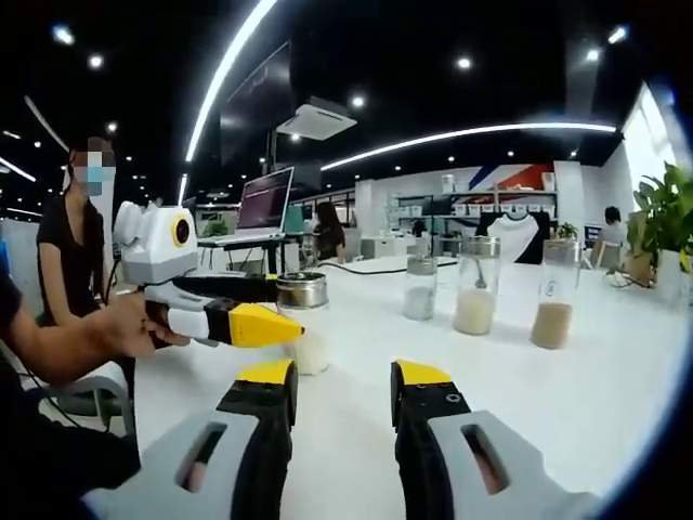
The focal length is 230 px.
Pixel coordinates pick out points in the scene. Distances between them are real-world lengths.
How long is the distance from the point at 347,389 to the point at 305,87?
341.9 cm

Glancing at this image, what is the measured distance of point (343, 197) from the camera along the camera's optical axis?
5993 mm

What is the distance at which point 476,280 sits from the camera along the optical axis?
0.775 ft

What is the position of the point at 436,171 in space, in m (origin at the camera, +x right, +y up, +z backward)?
(2.334, 2.204, -5.106)

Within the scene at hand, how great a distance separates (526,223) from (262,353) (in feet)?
3.949

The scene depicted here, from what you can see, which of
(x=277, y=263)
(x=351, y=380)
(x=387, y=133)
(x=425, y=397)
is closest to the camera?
(x=425, y=397)

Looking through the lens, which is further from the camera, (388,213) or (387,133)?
(388,213)

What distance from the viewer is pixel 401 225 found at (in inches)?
223.74

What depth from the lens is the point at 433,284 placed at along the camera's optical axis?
303 mm

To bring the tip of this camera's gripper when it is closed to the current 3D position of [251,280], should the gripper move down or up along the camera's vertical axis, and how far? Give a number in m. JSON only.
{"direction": "up", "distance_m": 0.035}

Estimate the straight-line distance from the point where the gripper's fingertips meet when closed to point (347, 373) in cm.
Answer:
8.0

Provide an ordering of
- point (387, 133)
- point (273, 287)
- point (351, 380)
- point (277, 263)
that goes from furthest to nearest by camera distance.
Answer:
point (387, 133) → point (277, 263) → point (273, 287) → point (351, 380)

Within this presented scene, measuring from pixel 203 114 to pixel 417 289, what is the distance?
10.906 ft

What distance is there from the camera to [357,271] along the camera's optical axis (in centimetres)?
68.0

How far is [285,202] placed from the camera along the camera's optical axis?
0.734 metres

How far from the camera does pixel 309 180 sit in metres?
1.995

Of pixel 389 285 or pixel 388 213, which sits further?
pixel 388 213

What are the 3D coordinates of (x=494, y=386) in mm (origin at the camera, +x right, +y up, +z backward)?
(128, -108, -141)

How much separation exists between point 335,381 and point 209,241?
59.0 cm

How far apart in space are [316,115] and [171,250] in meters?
3.207

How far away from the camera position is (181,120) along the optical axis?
8.352ft

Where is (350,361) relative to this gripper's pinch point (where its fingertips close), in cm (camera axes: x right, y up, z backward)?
(-0.5, -4.6, -8.5)

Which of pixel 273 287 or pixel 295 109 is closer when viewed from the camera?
pixel 273 287

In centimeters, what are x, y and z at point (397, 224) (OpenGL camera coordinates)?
(138.9, 89.4, -571.8)

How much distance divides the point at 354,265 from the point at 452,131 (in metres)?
3.592

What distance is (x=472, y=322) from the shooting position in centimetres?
24.1

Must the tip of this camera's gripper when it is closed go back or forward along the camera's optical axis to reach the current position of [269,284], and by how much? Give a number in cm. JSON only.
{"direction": "forward", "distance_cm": 8.7}
